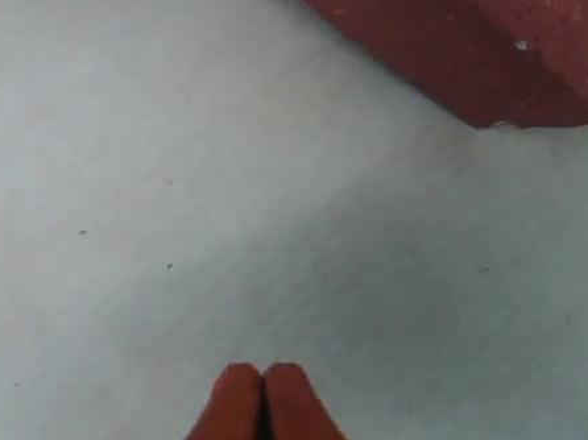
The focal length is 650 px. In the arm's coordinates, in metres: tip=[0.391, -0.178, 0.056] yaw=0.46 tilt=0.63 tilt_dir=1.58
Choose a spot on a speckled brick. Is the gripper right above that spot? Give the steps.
Speckled brick: at (522, 41)
Where the gripper would land: (188, 401)
Gap right in the image ≈ 0.070 m
Gap up in the image ≈ 0.090 m
Image right, in the arm's axes = (cos(yaw), sin(yaw)) = (cos(0.46), sin(0.46)) = (0.896, 0.444)
Image up, in the arm's axes = (-sin(yaw), cos(yaw)) = (-0.444, 0.896)
Move = gap right · image right + gap up · image up = 0.070 · (0.896, 0.444) + 0.090 · (-0.444, 0.896) = (0.023, 0.112) m
Target = tip + move = (0.391, -0.178) + (0.023, 0.112) = (0.414, -0.066) m
Distance to move = √(0.023² + 0.112²) = 0.114 m
Lined up (within 0.02 m)? 0.114 ≥ 0.02, so no
